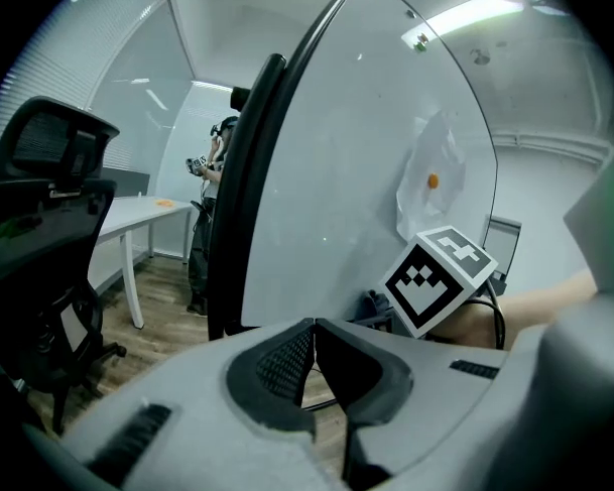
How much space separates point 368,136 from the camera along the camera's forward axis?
165 mm

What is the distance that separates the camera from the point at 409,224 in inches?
8.92

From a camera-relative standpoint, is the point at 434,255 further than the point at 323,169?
No

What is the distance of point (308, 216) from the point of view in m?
0.170

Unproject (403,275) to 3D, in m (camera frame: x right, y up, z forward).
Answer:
(0.081, -0.025, 0.112)

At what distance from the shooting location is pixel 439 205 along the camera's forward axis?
0.257 m

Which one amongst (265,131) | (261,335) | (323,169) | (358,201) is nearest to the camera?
(261,335)

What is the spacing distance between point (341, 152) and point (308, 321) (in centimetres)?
17.8

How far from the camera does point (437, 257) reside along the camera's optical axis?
0.287ft

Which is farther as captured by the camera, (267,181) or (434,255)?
(267,181)

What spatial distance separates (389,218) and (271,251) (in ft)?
0.587

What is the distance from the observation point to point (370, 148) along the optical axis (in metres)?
0.171

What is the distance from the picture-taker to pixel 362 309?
25.2 centimetres

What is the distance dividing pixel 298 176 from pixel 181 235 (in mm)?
2125

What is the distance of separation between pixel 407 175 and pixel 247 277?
271mm

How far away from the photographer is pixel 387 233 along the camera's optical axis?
0.221 m

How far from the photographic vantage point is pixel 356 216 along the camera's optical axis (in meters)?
0.192

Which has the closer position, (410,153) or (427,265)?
(427,265)

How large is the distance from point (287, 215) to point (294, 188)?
0.099 ft

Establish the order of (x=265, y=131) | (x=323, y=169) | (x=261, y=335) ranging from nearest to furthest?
(x=261, y=335)
(x=265, y=131)
(x=323, y=169)

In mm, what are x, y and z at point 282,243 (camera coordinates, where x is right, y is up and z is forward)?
(-27, 2, 168)

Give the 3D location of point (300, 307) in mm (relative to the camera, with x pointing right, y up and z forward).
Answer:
(-9, -86, 203)

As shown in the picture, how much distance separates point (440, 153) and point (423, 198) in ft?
0.358
